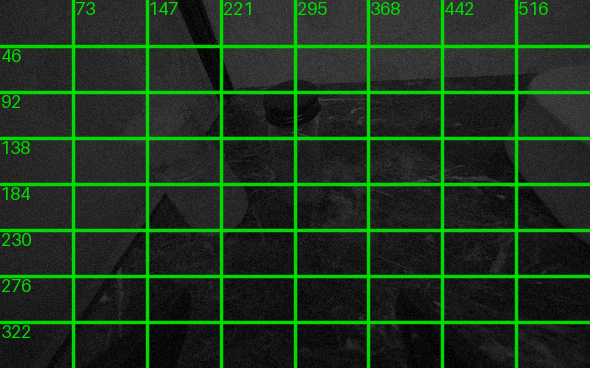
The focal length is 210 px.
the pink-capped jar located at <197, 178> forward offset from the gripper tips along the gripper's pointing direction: 8.4 centimeters
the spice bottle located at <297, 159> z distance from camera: 17.1 centimeters
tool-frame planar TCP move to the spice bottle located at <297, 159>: 0.4 centimeters to the right, 2.7 centimeters up
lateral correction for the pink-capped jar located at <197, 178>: 7.5 centimeters to the left
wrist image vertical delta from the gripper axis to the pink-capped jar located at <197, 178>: 1.8 centimeters up
